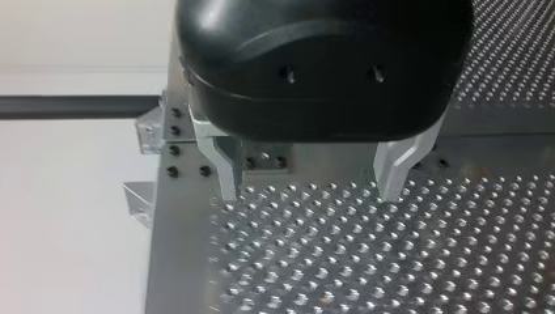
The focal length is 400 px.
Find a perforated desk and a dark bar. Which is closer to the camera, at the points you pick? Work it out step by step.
Perforated desk: pixel (393, 261), depth ≈ 32.7 cm
Dark bar: pixel (79, 105), depth ≈ 47.8 cm
Compare the depths: 32.7 < 47.8
Closer: perforated desk
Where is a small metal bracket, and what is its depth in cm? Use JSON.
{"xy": [152, 128], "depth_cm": 44.1}
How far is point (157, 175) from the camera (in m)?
0.37
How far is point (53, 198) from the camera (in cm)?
37.3
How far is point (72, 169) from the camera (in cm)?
40.7
